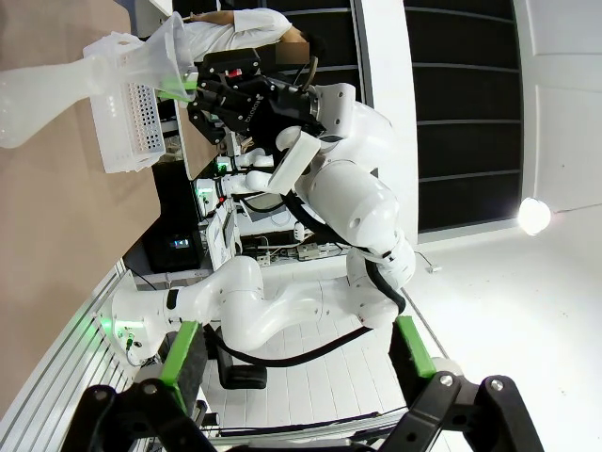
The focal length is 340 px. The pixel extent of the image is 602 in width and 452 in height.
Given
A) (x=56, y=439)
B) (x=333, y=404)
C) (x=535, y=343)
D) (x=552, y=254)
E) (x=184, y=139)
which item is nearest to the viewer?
(x=56, y=439)

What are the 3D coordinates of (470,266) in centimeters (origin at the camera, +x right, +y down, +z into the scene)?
(248.2, 49.1, 451.6)

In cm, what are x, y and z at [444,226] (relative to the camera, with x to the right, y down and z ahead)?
(241.8, -9.5, 536.1)

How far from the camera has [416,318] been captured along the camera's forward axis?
3.718 meters

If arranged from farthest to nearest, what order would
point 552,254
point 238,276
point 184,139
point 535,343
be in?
point 552,254
point 535,343
point 184,139
point 238,276

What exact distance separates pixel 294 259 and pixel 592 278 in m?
4.605

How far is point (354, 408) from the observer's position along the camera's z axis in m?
2.653

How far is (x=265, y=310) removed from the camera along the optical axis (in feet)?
2.437

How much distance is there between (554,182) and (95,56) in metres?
5.945

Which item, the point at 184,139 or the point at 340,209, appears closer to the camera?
the point at 340,209

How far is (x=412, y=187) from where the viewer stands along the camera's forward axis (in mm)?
4856

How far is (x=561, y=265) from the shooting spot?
4096 millimetres

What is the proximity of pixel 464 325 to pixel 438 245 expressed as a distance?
6.289 feet

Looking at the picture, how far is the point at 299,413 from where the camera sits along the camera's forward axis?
8.682 ft

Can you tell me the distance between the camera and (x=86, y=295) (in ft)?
1.572

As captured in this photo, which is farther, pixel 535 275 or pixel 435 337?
pixel 535 275

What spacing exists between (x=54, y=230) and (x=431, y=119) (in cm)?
511.9

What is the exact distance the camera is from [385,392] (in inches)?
109.22

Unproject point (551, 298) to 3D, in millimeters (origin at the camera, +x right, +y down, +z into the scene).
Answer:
(3283, 858, 3530)

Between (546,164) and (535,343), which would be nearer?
(535,343)

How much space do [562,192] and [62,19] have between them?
5.920 m

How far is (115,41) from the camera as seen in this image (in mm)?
545

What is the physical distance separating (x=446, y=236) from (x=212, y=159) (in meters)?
4.245
